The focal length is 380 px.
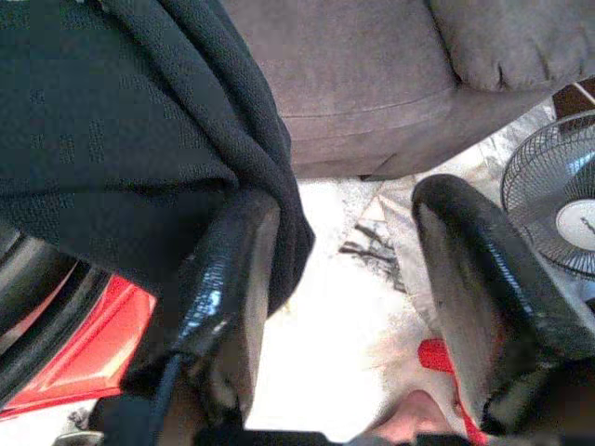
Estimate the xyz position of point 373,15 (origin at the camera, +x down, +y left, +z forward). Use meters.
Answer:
(-0.304, -0.111, 0.567)

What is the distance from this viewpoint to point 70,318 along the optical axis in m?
0.16

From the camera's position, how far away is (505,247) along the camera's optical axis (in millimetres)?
65

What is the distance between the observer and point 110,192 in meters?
0.08

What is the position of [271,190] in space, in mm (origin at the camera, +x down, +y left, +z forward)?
(-7, 8, 106)

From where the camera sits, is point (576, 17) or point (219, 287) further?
point (576, 17)

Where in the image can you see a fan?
(558, 201)

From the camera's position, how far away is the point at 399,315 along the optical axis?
2.679 ft

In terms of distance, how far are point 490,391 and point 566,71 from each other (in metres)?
0.61

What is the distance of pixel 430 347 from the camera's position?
776 mm

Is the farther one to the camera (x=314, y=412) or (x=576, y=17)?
(x=314, y=412)

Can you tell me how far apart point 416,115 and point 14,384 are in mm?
544

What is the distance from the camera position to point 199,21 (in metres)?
0.10

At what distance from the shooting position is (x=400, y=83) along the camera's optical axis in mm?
546

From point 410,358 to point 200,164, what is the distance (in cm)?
80.5

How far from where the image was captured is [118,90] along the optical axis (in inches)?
3.43
